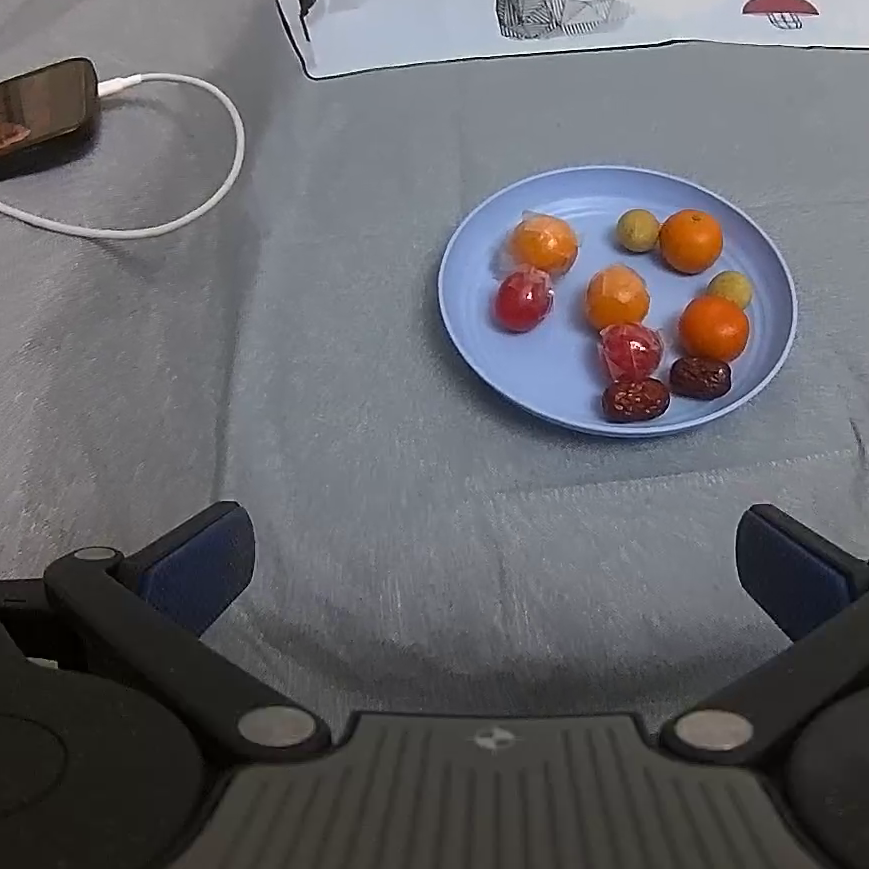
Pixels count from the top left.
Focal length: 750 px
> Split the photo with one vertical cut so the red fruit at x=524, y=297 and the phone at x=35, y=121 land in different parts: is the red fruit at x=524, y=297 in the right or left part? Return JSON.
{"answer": "right"}
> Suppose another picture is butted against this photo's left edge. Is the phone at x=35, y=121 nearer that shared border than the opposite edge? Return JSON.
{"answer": "yes"}
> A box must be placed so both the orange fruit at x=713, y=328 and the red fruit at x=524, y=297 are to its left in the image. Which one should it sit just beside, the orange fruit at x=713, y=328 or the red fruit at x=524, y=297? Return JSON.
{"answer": "the orange fruit"}
